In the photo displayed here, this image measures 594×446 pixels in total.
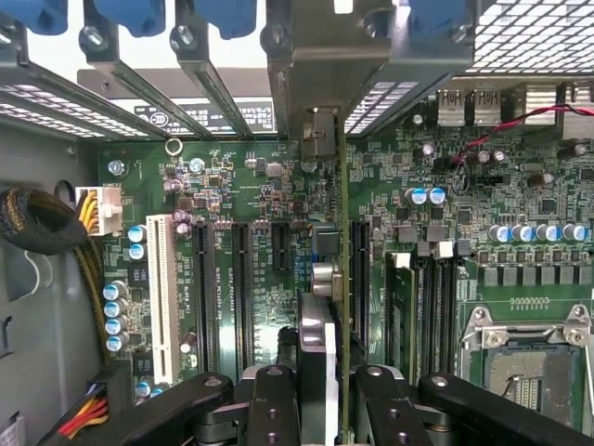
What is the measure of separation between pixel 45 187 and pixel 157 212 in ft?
0.164

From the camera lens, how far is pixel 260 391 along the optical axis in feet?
0.304

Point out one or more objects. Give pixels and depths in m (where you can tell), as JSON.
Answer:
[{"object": "green motherboard", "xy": [260, 185], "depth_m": 0.191}, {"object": "gpu", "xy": [319, 273]}]

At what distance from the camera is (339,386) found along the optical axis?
11.3 centimetres

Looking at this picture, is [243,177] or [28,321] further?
[243,177]

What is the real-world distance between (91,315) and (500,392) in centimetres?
22.6

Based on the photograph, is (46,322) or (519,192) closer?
(46,322)

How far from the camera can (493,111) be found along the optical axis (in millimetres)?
174

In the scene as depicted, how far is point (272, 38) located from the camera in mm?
81

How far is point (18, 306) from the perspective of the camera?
5.64 inches

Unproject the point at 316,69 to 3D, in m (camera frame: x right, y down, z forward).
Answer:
(0.005, -0.039, 0.089)

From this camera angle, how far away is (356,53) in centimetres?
8.3

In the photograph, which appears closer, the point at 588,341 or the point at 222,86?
the point at 222,86

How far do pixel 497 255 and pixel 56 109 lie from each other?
8.28 inches

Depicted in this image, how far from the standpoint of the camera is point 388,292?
19.5 cm

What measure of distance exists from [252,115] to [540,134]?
0.459ft

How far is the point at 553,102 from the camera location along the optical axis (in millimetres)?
163

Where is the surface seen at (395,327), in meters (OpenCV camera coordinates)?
(0.052, 0.052, 0.189)
